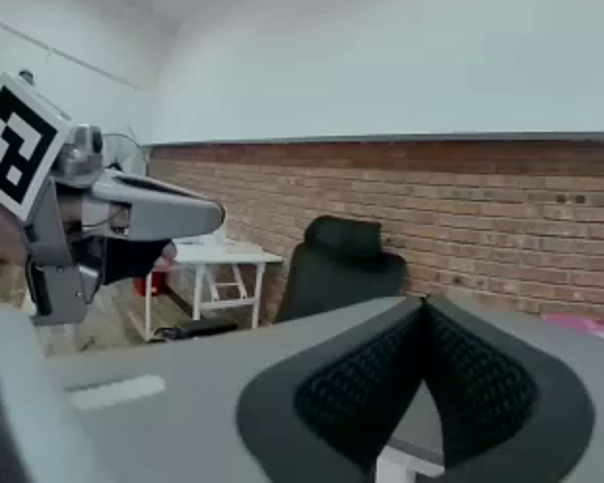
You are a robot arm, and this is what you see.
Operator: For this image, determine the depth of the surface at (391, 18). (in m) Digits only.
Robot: 1.141
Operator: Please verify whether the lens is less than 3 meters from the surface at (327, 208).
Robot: yes
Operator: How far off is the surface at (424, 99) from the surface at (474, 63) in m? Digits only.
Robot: 0.263
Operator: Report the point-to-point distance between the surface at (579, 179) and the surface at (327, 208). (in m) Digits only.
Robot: 1.194
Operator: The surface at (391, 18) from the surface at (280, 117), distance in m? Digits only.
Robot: 0.858
